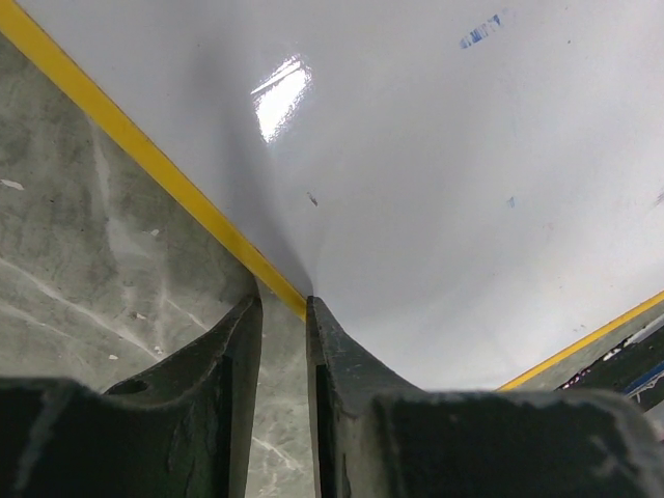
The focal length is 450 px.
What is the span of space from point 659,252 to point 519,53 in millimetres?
142

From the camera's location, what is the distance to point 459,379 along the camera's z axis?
0.739 feet

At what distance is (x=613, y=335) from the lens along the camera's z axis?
0.856 ft

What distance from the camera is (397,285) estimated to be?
0.17 m

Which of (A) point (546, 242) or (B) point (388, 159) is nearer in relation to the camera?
(B) point (388, 159)

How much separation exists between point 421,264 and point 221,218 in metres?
0.08

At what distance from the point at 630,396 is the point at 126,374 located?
322mm

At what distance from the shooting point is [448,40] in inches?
4.50

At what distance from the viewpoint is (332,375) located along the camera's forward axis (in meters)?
0.08

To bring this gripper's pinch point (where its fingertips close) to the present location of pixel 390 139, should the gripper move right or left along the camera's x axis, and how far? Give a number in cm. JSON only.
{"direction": "right", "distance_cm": 3.3}

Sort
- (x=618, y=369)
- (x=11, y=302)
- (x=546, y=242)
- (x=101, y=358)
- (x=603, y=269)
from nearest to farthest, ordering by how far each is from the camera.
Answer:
(x=11, y=302) < (x=101, y=358) < (x=546, y=242) < (x=603, y=269) < (x=618, y=369)

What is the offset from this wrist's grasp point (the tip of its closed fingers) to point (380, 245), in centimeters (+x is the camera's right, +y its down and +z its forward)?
(3.2, -2.0, 0.2)

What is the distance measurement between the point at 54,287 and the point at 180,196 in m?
0.05

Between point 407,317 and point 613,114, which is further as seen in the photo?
point 407,317

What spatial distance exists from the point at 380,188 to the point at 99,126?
7.8cm

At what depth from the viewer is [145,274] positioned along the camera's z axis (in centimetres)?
12.9

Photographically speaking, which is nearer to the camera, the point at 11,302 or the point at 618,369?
the point at 11,302

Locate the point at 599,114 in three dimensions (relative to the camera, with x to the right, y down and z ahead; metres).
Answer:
(0.084, -0.043, 0.147)

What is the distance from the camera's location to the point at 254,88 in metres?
0.10

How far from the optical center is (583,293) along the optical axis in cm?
21.2

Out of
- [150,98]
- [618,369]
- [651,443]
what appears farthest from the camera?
[618,369]

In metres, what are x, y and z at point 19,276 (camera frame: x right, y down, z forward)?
(-0.085, 0.007, 0.115)

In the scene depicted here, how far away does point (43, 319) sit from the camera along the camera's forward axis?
0.13 metres

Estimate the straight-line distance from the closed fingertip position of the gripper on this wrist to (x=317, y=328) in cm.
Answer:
4.0

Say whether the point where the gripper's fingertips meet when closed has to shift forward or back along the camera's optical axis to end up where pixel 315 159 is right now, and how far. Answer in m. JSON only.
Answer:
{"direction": "back", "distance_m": 0.026}

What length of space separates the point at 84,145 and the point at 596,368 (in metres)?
0.30

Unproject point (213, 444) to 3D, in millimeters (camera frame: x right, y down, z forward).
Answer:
(-19, 32, 71)
